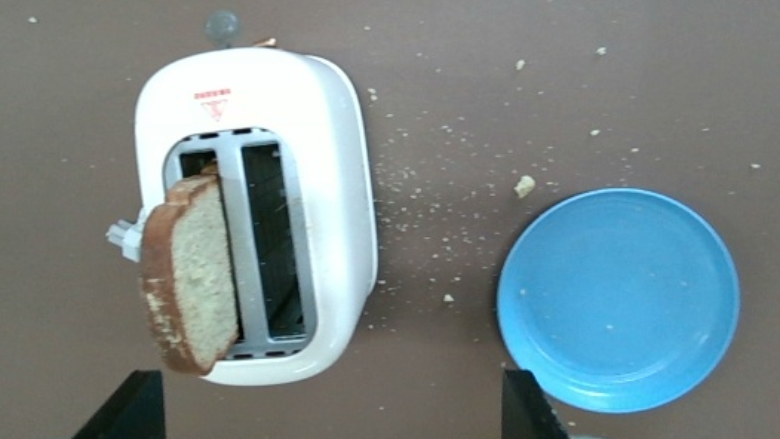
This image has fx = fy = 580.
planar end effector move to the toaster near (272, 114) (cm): left: 5.1, then up: 7.6
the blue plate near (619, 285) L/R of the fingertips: right
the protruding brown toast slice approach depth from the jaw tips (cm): 15.2
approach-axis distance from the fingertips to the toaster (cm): 19.7
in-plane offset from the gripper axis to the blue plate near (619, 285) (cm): right: 22.7, then down: 7.3
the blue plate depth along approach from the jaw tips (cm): 33.2
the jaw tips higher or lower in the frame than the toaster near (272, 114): lower
